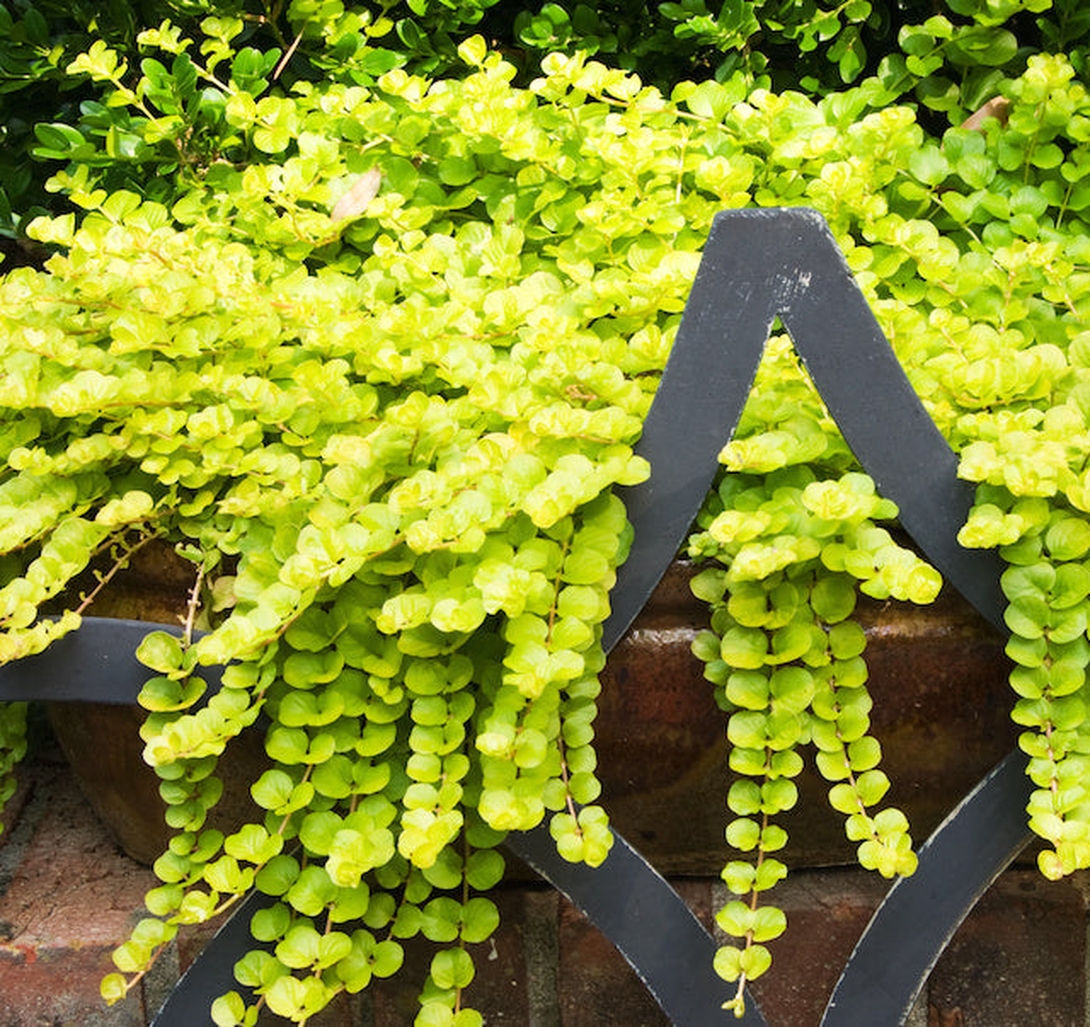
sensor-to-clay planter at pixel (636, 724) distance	62.4 cm
